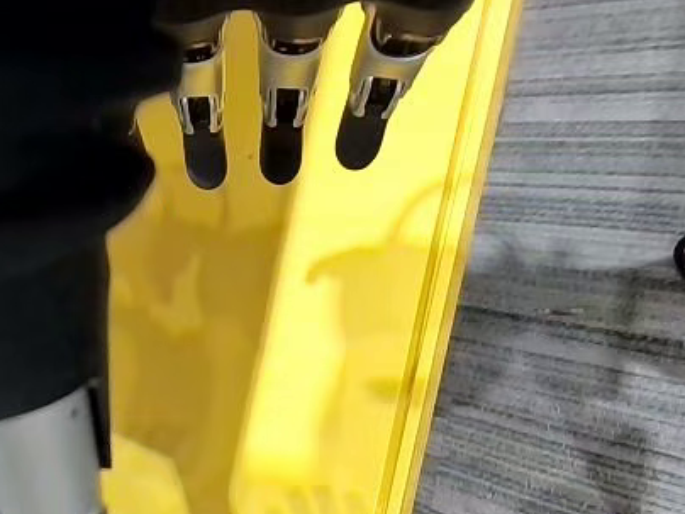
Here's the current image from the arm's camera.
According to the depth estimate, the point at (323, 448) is 16.7 inches from the camera.
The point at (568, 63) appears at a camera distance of 22.6 inches.
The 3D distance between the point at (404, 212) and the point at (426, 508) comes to 14.5 inches.
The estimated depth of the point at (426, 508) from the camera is 23.9 inches.
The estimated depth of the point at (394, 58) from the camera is 4.7 inches.
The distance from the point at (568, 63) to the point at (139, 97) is 23.7 inches.
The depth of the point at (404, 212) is 16.9 inches.
